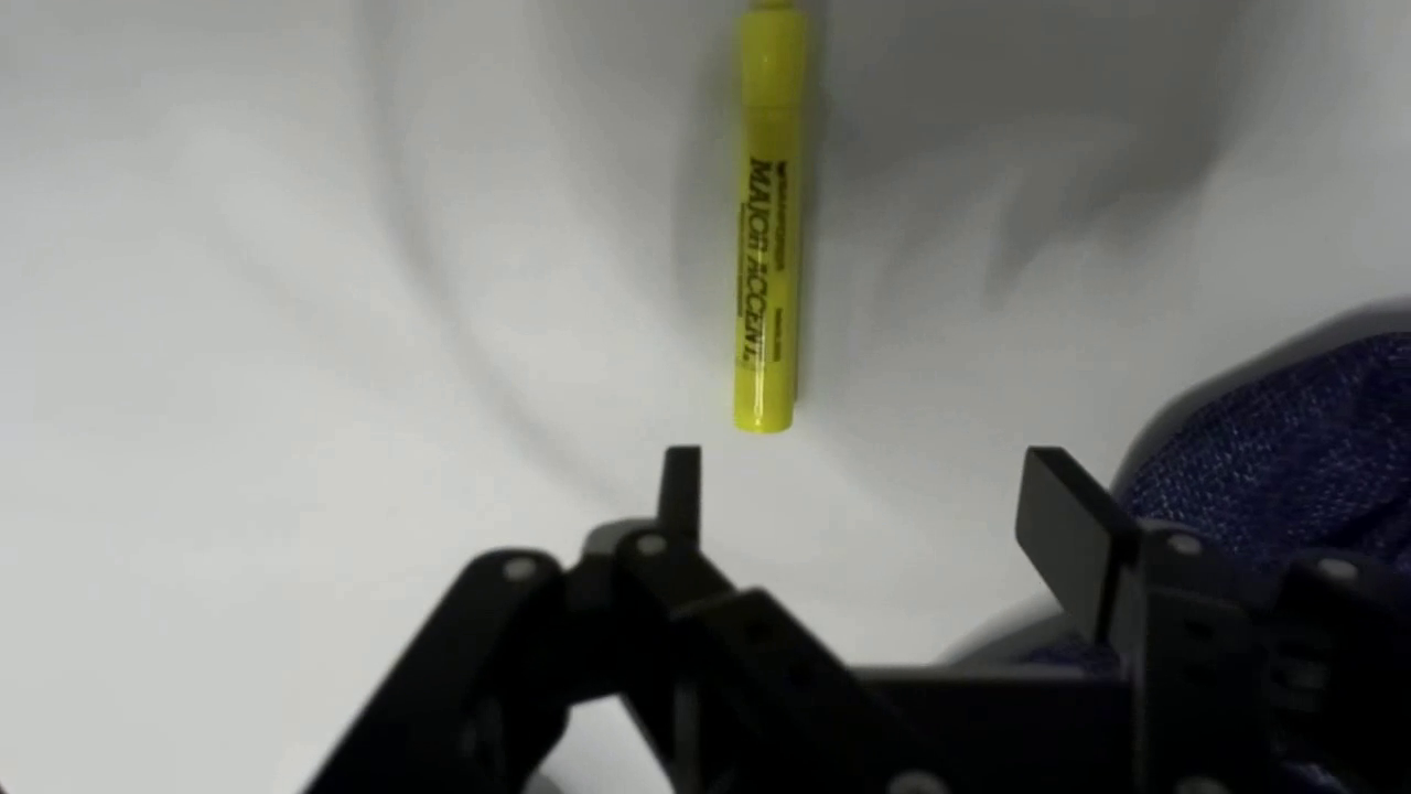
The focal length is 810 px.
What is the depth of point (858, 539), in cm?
27.0
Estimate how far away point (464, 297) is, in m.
0.238
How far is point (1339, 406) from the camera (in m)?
0.243
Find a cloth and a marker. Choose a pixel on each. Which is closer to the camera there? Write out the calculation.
Cloth: pixel (1290, 452), depth: about 24.9 cm
Marker: pixel (767, 243), depth: about 22.1 cm
Compare the depths: 22.1 < 24.9
Closer: marker
